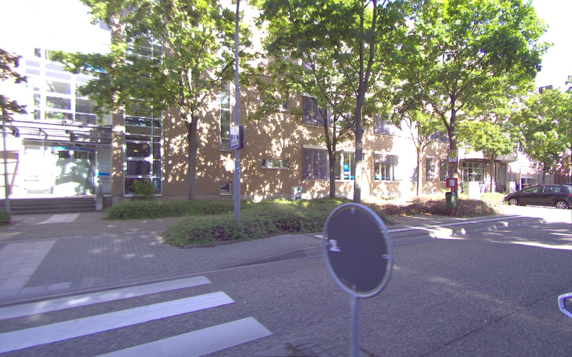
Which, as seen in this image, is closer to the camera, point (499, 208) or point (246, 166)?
point (499, 208)

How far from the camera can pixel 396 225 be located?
32.5ft

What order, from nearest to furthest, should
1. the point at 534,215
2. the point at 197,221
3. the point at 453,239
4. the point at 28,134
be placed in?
the point at 197,221 → the point at 453,239 → the point at 534,215 → the point at 28,134

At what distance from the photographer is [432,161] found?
30.3 m

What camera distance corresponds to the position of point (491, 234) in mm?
9167

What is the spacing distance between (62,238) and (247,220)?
183 inches

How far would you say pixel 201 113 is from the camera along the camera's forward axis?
56.7 ft

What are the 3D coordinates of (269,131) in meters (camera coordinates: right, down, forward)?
(-1.29, -3.30, 20.30)

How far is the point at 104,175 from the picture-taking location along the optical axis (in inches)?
768

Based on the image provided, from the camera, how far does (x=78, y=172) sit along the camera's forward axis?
17894 mm

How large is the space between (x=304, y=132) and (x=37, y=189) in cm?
1733

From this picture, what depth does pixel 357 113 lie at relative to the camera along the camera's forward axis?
1083 centimetres

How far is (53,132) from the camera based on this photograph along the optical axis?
17.5 metres

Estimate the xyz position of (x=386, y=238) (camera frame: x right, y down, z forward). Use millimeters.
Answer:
(2703, 1524, 8076)

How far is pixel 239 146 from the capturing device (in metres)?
7.91

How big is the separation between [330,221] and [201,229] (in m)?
4.10

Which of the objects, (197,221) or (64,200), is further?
(64,200)

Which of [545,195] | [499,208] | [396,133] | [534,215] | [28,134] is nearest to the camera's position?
[534,215]

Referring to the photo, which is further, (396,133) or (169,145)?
(396,133)

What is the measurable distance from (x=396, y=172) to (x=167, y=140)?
19840mm

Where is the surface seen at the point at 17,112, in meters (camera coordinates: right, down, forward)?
(-6.59, -1.60, 7.15)

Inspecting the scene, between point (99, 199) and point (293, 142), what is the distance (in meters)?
12.4

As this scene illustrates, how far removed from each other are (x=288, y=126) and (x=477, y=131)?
42.4 ft
